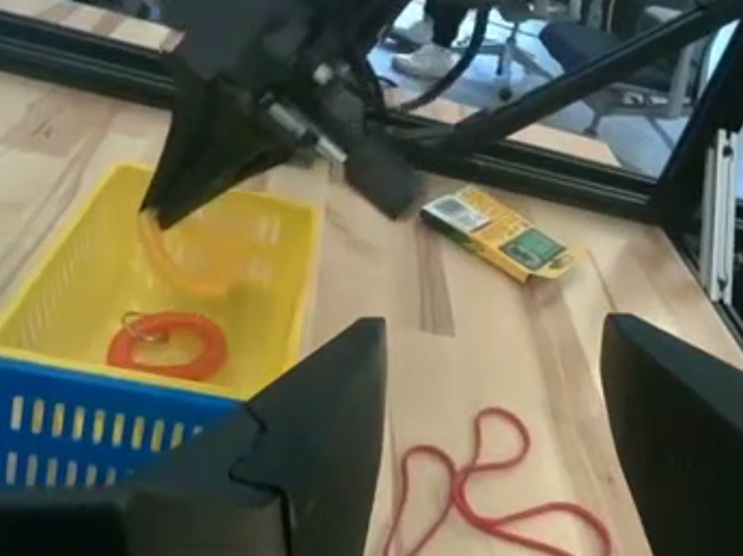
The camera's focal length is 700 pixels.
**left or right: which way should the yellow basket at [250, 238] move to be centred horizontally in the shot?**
right

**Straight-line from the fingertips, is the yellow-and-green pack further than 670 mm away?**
no

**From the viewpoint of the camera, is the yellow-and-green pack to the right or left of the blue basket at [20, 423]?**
right

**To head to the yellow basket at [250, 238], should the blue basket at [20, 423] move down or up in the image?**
up

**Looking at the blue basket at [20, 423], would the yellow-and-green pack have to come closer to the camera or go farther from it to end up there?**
closer

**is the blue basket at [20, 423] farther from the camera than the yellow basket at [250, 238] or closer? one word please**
closer

